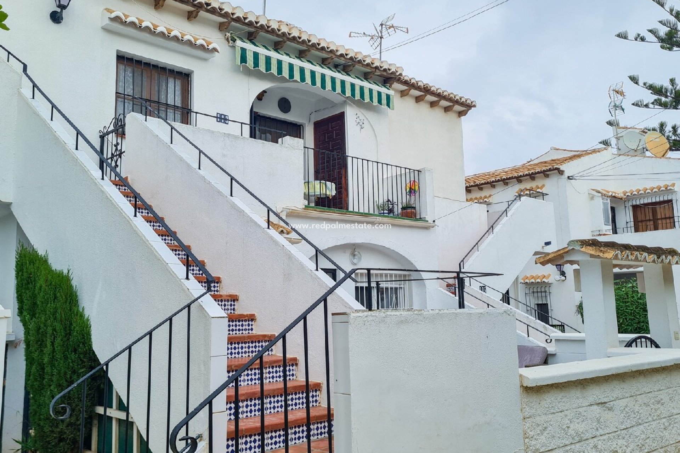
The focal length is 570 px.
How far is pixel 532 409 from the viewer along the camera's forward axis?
4.11 m

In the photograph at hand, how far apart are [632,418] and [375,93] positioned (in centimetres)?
846

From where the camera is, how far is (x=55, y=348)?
6.00 meters

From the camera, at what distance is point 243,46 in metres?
9.92

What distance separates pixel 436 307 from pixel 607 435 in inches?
263

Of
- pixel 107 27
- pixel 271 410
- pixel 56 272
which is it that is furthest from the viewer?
pixel 107 27

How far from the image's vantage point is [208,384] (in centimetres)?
422

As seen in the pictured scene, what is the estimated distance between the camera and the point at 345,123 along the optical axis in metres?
12.0

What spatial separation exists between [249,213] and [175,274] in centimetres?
163

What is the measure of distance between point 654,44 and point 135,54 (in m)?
10.1

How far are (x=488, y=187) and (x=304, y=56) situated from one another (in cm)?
1144

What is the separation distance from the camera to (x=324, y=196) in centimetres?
1112

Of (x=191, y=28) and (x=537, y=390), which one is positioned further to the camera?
(x=191, y=28)

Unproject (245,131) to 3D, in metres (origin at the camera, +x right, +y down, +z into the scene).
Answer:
(-1.70, -1.71, 10.27)

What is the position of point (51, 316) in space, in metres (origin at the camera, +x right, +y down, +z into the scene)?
(-3.07, 0.96, 6.11)

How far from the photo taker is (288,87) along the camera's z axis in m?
11.5

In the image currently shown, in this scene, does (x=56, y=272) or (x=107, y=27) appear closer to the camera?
(x=56, y=272)

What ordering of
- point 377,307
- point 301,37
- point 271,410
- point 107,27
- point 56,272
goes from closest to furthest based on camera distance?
point 377,307 < point 271,410 < point 56,272 < point 107,27 < point 301,37

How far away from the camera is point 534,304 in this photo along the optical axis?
20.9 meters

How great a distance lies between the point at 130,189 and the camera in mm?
5352

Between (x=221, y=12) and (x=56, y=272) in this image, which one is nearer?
(x=56, y=272)

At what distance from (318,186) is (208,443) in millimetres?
7232

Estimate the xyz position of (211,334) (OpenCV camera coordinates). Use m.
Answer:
(-0.95, 0.80, 4.25)
